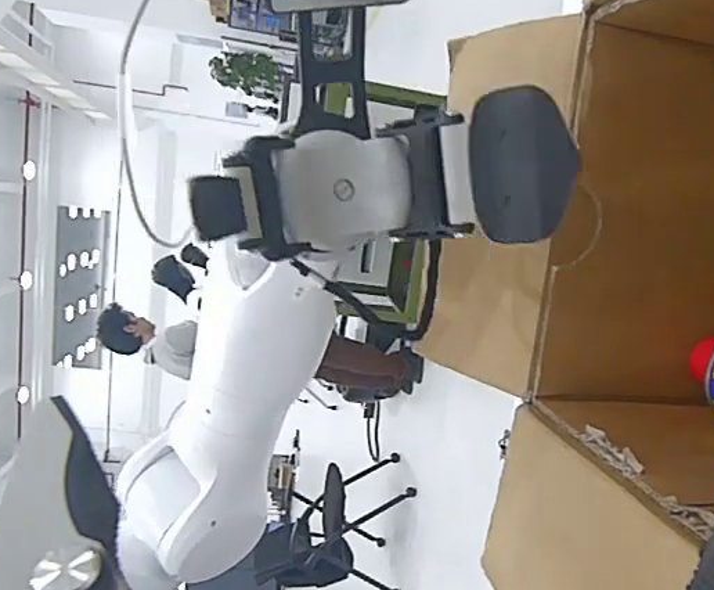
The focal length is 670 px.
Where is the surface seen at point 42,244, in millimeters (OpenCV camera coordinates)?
(-3231, -489, 7023)

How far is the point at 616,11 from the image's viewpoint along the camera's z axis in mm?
346

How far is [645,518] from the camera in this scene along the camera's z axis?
266mm

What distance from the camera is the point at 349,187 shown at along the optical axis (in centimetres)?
28.5

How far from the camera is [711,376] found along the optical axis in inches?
14.18

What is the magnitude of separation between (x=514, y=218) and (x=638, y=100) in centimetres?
17.9

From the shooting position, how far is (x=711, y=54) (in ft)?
1.244

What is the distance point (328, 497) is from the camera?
330.9cm

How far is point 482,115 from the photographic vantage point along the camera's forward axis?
0.256 meters

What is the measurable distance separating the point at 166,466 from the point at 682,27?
1.466 feet

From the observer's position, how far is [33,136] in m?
6.948

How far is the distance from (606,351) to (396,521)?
3.153m

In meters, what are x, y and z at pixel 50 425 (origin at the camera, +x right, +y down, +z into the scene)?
(-0.049, 0.021, 0.107)

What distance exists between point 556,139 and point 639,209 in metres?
0.175

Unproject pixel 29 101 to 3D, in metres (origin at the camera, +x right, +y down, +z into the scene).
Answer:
(-3.244, -1.873, 6.901)

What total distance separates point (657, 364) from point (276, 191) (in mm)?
279

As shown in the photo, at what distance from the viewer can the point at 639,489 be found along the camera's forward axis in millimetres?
281

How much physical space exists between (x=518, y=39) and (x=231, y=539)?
0.411m
